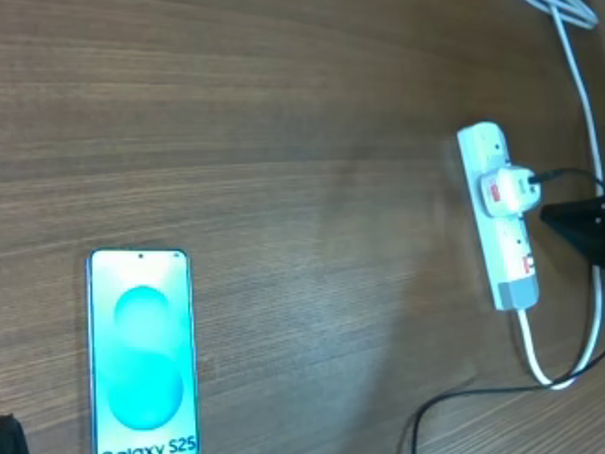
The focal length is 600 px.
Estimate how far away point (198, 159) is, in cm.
45.4
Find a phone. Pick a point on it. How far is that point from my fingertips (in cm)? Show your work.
Where the fingertips would meet: pixel (321, 449), depth ~ 9.5 cm
Phone: pixel (144, 392), depth ~ 39.1 cm
Forward = object depth - fingertip depth = 39.1 - 9.5 = 29.6 cm
Right of the fingertips ~ -11.9 cm
Down from the fingertips ~ 6.7 cm
Distance = sqrt(forward**2 + right**2 + down**2) = sqrt(29.6**2 + (-11.9)**2 + 6.7**2) = 32.6 cm
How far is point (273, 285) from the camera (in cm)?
47.4
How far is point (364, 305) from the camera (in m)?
0.528
